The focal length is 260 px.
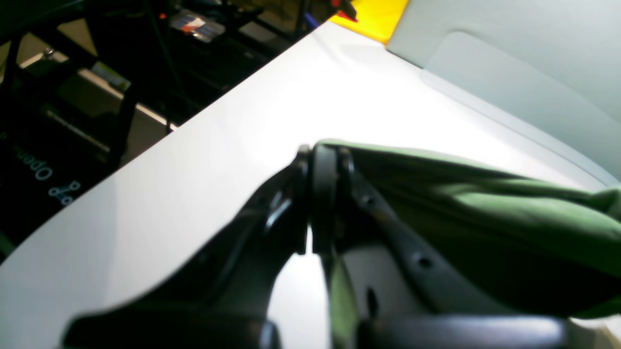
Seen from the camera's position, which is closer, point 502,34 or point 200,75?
point 502,34

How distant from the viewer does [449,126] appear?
51.0cm

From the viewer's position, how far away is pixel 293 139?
0.385 meters

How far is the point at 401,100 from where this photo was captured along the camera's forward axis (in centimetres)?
52.5

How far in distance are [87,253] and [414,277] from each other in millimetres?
291

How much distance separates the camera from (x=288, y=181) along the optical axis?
9.7 cm

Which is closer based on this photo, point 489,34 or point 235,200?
point 235,200

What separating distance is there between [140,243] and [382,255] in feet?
0.862

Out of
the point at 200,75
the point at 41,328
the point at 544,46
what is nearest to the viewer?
the point at 41,328

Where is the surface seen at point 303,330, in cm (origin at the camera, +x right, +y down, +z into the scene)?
(-1.1, 14.3, 24.5)

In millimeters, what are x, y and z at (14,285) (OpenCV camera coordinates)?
(-244, 88, 207)

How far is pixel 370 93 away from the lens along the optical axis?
20.12 inches

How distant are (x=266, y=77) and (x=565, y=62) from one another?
573mm

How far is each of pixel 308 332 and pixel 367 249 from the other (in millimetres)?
207

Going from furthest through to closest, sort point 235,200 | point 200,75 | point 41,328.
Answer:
1. point 200,75
2. point 235,200
3. point 41,328

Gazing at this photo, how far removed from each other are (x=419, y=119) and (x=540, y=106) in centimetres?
30.3

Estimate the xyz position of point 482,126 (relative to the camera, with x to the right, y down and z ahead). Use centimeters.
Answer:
(34.5, -10.5, 54.2)

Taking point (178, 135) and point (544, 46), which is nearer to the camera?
point (178, 135)

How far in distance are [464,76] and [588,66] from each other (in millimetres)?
210

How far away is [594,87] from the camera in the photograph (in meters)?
0.503

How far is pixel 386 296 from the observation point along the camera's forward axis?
6.8 cm

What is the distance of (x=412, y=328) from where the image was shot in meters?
0.039

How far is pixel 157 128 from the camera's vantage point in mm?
802
